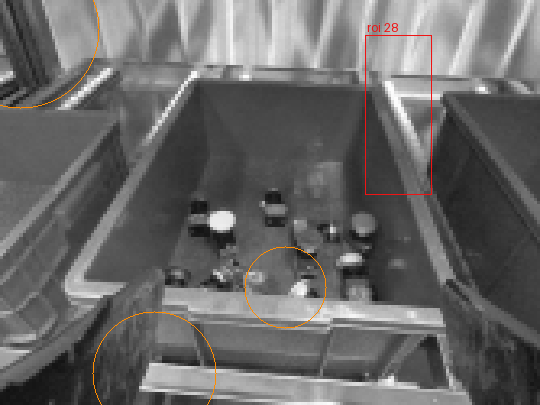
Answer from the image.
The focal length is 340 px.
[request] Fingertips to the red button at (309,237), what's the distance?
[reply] 0.389 m.
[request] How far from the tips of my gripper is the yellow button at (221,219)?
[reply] 0.421 m.
